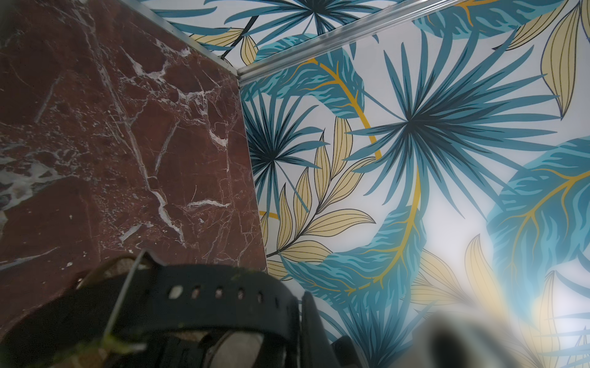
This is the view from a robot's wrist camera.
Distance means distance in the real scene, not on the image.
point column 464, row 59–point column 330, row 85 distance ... 32.3 cm
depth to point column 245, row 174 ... 60.7 cm
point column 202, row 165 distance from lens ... 45.3 cm
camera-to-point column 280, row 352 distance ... 6.3 cm
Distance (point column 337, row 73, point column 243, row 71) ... 30.1 cm
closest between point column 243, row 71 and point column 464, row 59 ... point column 464, row 59
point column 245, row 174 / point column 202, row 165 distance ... 16.5 cm
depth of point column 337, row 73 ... 60.0 cm
